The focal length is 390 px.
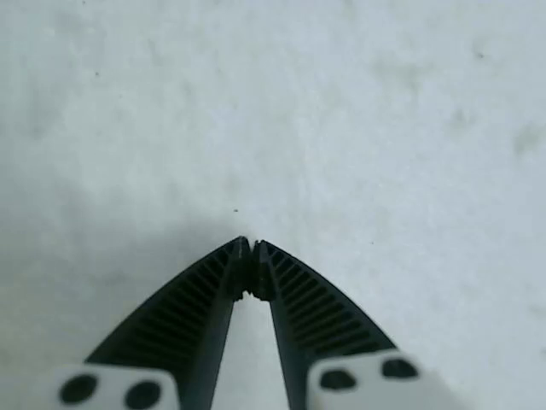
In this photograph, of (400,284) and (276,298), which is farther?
(400,284)

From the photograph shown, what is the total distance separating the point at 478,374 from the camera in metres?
0.146

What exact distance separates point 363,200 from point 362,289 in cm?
3.2

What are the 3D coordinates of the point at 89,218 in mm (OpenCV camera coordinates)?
(-57, 6, 123)

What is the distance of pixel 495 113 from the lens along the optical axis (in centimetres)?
15.0

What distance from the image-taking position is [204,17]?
13.1 centimetres

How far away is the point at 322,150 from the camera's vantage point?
137mm

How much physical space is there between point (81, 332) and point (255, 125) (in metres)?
0.087

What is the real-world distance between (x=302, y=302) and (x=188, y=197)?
0.177ft

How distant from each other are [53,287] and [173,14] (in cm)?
9.6

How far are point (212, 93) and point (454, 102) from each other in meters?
0.090

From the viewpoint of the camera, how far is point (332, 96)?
0.454 ft

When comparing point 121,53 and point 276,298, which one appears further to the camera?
point 121,53

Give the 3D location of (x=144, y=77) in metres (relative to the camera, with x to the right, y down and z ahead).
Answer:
(-0.040, -0.040, 0.127)

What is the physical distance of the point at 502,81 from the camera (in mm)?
151

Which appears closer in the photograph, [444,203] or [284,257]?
[284,257]

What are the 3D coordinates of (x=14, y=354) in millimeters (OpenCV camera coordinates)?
(-78, 48, 119)

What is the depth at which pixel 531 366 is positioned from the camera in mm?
150

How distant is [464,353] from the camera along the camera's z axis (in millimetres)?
145

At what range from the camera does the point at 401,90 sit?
14.3cm

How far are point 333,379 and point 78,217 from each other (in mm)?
91
